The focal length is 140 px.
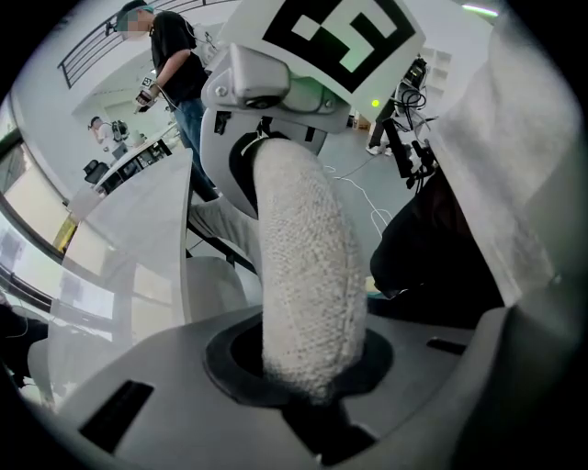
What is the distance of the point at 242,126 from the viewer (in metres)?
0.096

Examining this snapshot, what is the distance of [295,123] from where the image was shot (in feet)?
0.346

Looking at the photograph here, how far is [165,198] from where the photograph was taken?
0.179 m

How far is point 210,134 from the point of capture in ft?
0.313

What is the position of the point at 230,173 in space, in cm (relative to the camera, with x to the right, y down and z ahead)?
(-6.0, -5.9, 11.9)

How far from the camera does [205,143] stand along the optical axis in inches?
3.91

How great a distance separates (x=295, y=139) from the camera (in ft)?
0.379

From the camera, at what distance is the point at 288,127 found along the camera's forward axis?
0.352ft

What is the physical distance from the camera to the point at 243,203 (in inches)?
5.56

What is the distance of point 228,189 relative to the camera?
0.425ft
